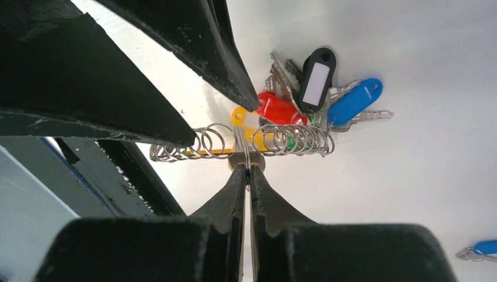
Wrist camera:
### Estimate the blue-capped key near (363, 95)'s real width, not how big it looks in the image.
1.9 centimetres or so.

